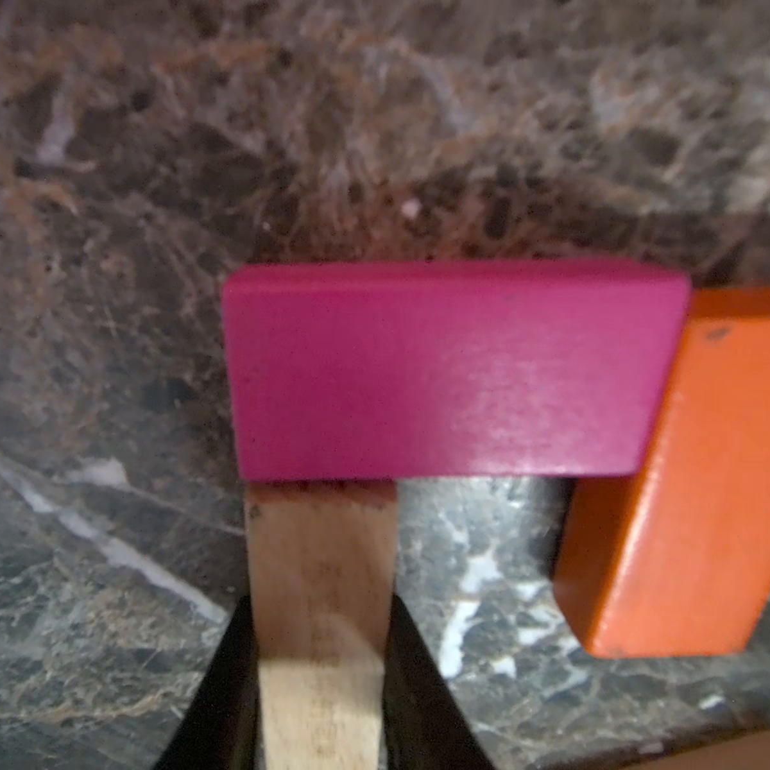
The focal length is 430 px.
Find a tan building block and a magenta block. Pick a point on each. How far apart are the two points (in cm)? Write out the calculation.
Tan building block: pixel (318, 601), depth ~ 7.4 cm
Magenta block: pixel (441, 370), depth ~ 5.9 cm
Difference across the image ~ 4.1 cm
Depth difference = 7.4 - 5.9 = 1.5 cm
Straight-line distance = sqrt(difference across the image**2 + depth difference**2) = sqrt(4.1**2 + 1.5**2) = 4.4 cm
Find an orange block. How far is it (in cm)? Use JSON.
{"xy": [716, 480], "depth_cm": 6.5}
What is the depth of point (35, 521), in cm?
8.9
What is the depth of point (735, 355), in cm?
5.7
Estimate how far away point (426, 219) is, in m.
0.066
